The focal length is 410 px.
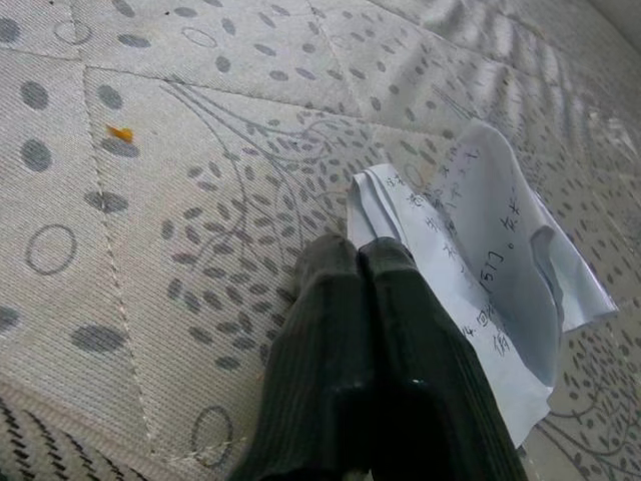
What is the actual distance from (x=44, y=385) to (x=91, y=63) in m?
0.087

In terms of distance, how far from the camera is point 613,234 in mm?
269

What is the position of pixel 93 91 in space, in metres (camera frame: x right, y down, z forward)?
(-0.061, -0.039, 0.110)

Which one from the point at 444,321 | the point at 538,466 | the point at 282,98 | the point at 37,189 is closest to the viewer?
the point at 444,321

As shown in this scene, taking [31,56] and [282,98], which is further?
[282,98]

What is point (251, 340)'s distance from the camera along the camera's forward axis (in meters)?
0.098

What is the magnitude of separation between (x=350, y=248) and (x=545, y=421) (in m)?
0.096

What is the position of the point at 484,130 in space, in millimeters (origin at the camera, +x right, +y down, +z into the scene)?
(54, -34, 131)

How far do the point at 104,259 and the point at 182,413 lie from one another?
0.038 meters

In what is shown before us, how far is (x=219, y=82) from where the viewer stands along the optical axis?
0.137m

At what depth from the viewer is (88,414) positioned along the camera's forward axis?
0.244 feet

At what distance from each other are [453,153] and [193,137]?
0.085m

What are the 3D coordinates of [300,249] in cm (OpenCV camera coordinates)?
(-0.5, 0.4, 11.9)

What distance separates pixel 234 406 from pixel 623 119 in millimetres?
612

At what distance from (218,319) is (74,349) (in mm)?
30

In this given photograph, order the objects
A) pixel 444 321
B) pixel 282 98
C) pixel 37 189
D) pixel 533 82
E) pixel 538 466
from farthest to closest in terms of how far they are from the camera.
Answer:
pixel 533 82, pixel 282 98, pixel 538 466, pixel 37 189, pixel 444 321

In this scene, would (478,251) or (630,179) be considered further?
(630,179)

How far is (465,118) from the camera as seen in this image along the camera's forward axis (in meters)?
0.230

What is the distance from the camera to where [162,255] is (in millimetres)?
97

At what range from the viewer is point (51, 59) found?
108 millimetres

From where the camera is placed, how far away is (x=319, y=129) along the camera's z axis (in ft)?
0.502

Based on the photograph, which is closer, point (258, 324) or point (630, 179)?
point (258, 324)

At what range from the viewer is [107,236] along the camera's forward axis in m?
0.093
